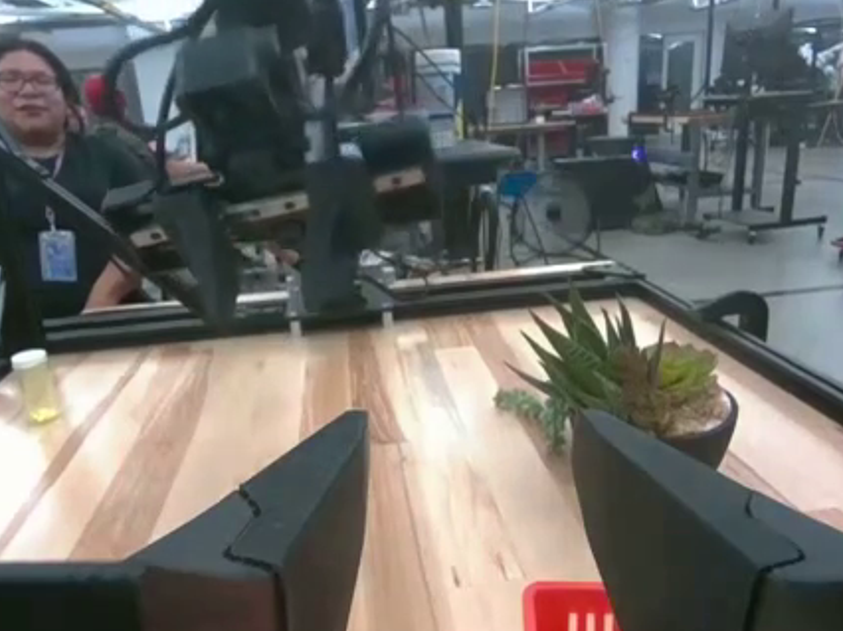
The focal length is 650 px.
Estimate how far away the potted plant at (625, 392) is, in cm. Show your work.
Physical size: about 12.8 cm
Opposite edges: (536, 351), (729, 441)
Size in the image = sqrt((729 - 536)^2 + (441 - 351)^2) = 213 px
Distance from the camera = focal length * physical size / size in the image = 650 * 12.8 / 213 = 39.1 cm
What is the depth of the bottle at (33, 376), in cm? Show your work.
Physical size: about 6.8 cm
Opposite edges: (26, 350), (46, 422)
Size in the image = sqrt((46 - 26)^2 + (422 - 350)^2) = 75 px
Distance from the camera = focal length * physical size / size in the image = 650 * 6.8 / 75 = 58.9 cm
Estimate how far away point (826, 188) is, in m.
4.21
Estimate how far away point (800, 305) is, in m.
3.14
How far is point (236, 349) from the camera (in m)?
0.72
